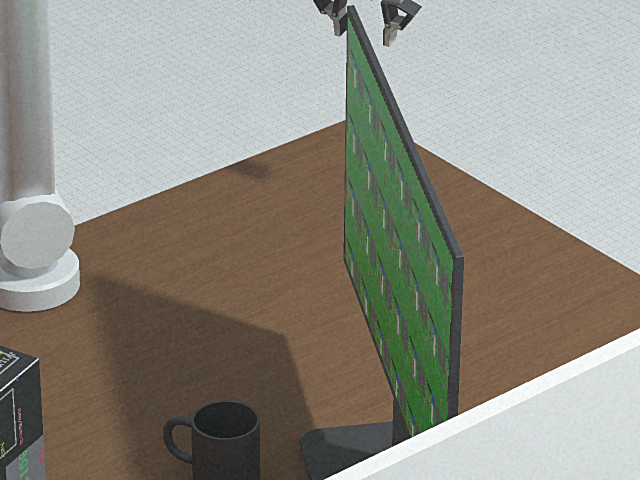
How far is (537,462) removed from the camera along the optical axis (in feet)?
8.579

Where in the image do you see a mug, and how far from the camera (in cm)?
(220, 441), 291.3 cm

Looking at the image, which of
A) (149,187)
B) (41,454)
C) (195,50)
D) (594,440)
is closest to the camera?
(594,440)

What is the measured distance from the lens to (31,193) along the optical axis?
10.528 ft

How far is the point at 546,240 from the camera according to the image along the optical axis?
3414 mm

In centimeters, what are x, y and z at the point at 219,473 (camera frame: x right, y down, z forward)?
(-10.6, 24.5, 293.4)

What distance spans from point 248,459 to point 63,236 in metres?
0.441

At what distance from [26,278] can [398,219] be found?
2.120 ft

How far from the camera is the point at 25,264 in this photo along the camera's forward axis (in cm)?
323.7

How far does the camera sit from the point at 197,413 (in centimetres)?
295.5

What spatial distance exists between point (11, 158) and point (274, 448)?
0.464 m

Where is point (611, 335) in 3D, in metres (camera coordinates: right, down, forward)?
(0.338, 0.111, 3.234)

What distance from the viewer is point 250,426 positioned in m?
2.972

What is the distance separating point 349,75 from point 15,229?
474 millimetres

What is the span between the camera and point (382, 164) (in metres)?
2.838

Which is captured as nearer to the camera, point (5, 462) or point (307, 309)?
point (5, 462)

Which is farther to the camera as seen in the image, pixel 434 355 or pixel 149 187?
pixel 149 187

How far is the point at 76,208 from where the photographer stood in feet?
16.866
